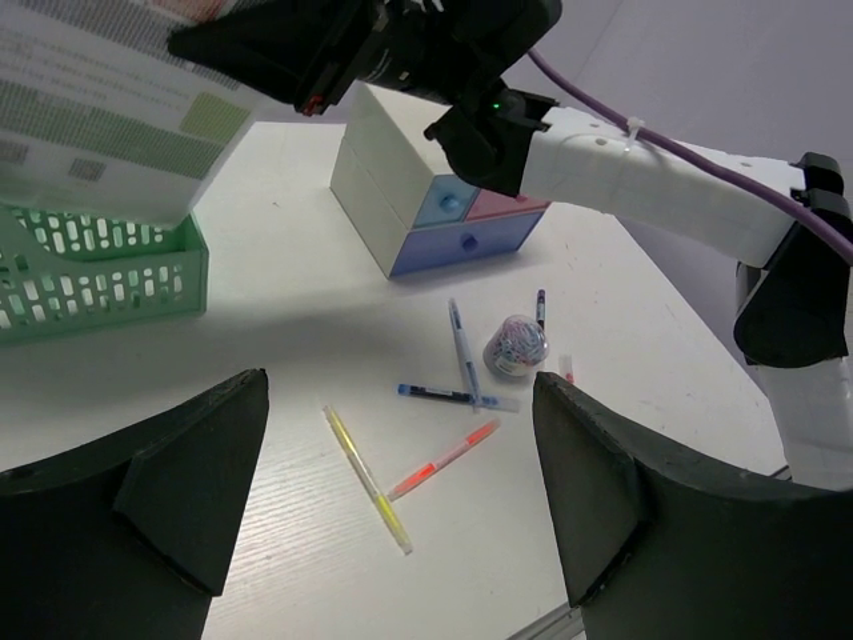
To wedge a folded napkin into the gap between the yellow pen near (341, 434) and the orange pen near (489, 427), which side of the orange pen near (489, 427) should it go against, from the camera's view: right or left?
Left.

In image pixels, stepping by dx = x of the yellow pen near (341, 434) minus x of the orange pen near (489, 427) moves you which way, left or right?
Left.

